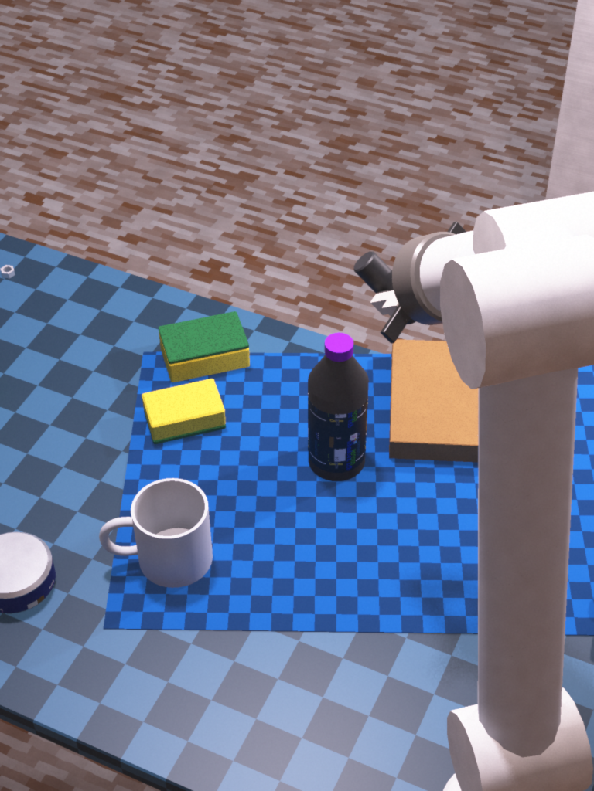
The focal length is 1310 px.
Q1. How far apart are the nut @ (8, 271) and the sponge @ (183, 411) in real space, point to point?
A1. 1.2 ft

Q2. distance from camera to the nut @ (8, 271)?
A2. 5.6 ft

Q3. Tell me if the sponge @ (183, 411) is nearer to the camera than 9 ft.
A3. yep

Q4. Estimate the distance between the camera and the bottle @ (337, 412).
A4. 4.5 ft

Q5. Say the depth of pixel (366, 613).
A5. 4.4 ft

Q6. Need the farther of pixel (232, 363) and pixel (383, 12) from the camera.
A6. pixel (383, 12)

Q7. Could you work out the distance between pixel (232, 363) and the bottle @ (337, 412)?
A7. 0.8 ft

